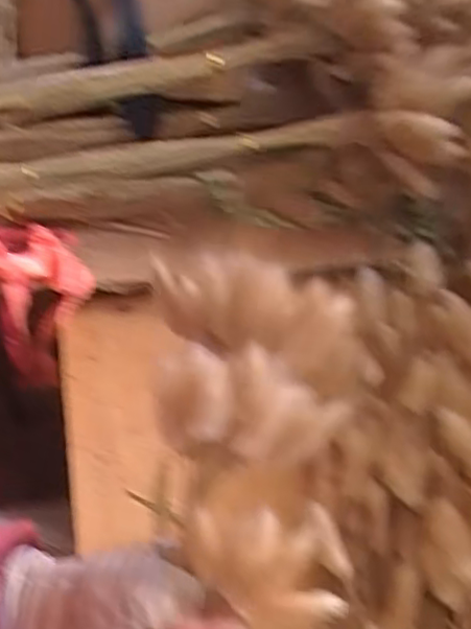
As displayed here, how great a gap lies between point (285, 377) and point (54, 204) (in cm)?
30.9

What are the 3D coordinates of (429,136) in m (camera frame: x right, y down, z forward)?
(0.128, -0.113, 0.519)

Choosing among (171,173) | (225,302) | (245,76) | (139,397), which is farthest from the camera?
(245,76)

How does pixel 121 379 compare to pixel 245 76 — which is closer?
pixel 121 379

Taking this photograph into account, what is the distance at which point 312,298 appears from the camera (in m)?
0.308

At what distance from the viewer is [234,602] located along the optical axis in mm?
290

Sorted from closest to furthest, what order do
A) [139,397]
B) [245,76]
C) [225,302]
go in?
1. [225,302]
2. [139,397]
3. [245,76]

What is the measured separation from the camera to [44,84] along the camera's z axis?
51.5 cm

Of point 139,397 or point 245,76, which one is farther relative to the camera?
point 245,76

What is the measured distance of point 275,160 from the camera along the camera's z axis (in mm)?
593

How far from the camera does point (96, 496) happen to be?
1.489 ft

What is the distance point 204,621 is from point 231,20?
1.598ft

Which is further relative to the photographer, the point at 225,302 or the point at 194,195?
the point at 194,195

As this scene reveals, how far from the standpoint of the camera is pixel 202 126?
0.580 m

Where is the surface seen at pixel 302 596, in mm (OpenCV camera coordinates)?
(31, 127, 283)

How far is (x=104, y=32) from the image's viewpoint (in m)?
0.609

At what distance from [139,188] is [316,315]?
0.272 meters

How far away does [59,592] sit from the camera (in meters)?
0.290

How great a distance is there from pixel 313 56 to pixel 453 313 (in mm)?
221

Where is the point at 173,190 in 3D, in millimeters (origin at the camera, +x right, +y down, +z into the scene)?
(-53, -93, 568)

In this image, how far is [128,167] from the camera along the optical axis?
52.8 centimetres

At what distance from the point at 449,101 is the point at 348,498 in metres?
0.288

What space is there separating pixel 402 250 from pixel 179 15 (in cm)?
27.7
